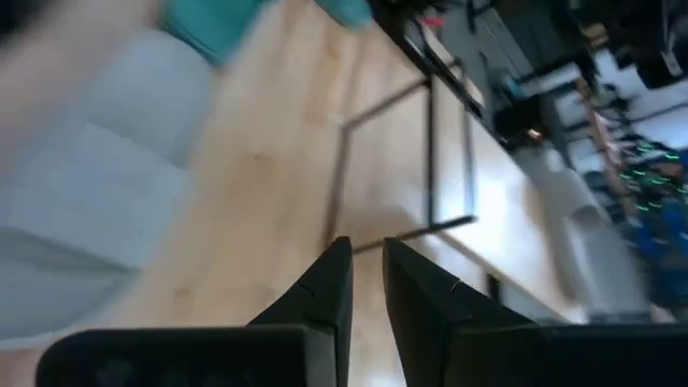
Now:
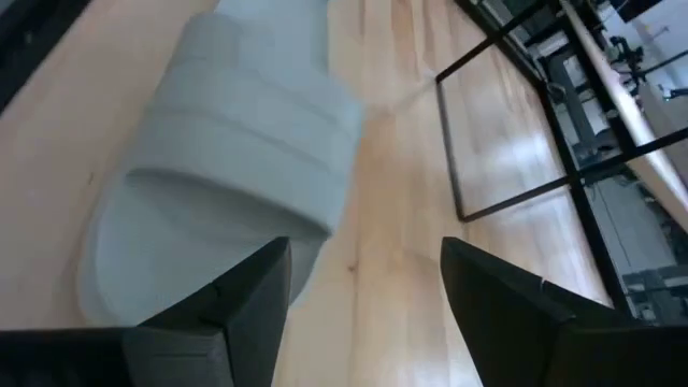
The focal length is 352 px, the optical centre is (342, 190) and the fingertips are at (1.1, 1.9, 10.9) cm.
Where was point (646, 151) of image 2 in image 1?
[444, 227]
